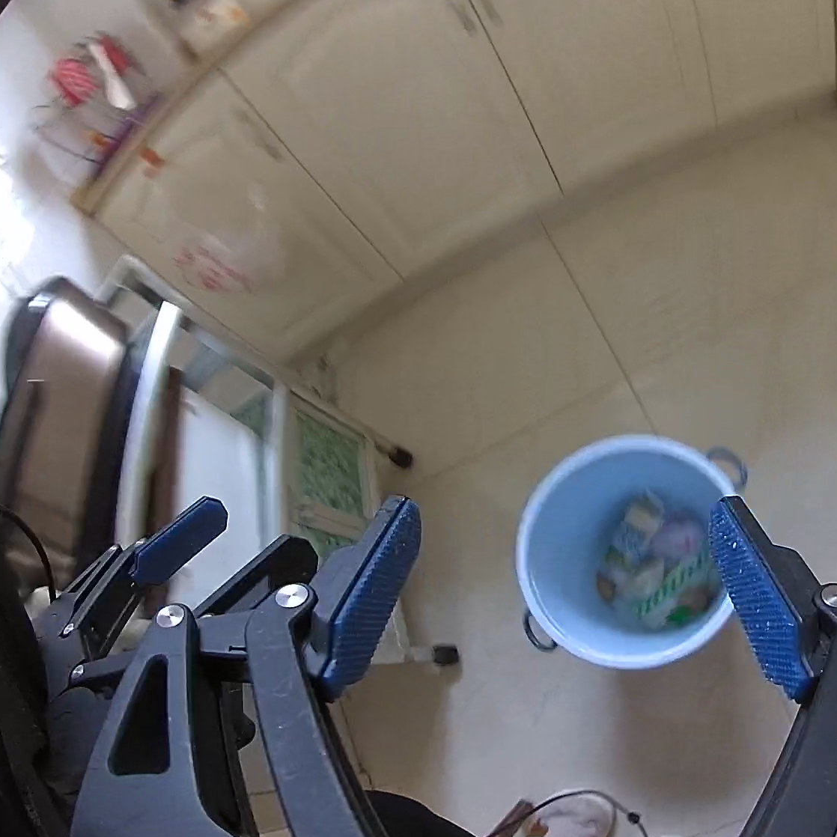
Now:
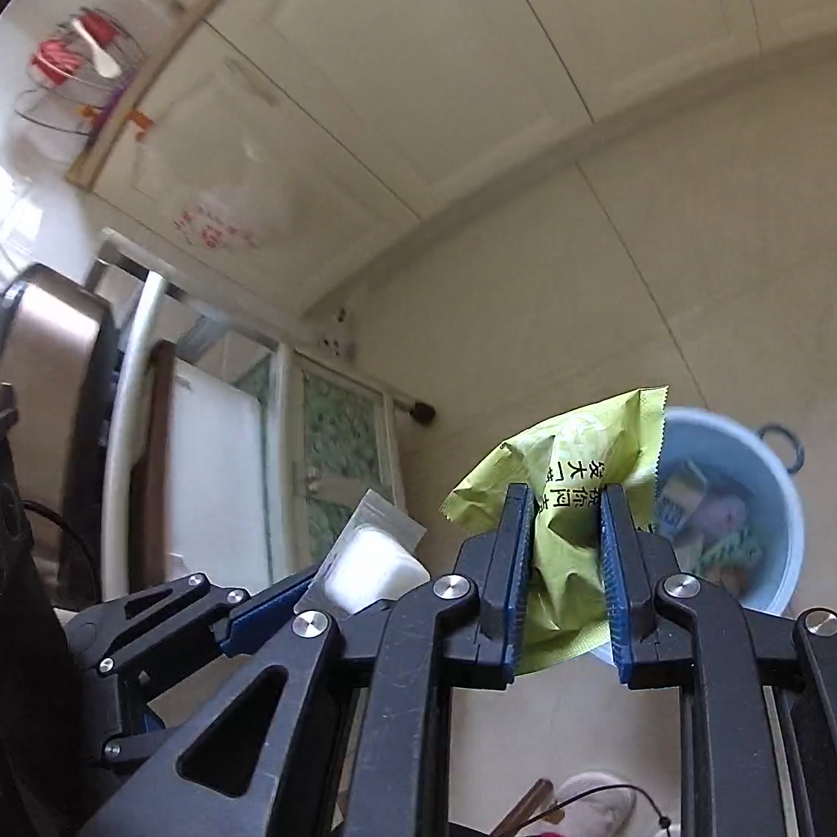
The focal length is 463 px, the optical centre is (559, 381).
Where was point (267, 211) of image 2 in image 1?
[262, 260]
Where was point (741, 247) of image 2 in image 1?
[694, 303]
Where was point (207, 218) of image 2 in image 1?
[208, 260]
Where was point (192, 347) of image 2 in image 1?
[196, 377]
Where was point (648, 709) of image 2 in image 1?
[624, 726]
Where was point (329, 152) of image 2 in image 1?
[323, 208]
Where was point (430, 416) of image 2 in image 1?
[408, 460]
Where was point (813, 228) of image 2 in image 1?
[759, 284]
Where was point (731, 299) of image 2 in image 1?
[684, 350]
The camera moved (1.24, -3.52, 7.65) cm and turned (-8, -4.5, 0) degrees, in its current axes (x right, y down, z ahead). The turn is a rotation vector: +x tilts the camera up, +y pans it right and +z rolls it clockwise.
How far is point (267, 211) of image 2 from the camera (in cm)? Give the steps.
Match in image 1: (262, 260)
Lens distortion: too large to triangulate
Depth ≈ 75.8 cm
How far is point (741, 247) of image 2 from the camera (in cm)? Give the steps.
Match in image 1: (694, 303)
Lens distortion: too large to triangulate
Depth ≈ 72.9 cm
